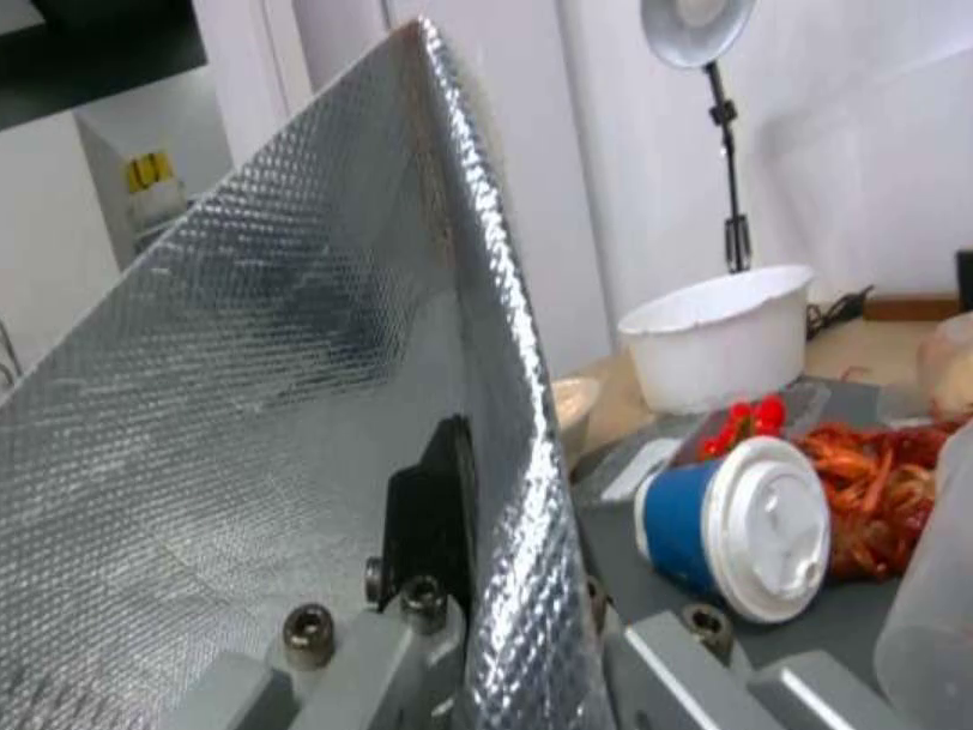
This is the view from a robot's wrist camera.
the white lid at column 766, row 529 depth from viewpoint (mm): 348
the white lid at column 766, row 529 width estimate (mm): 80
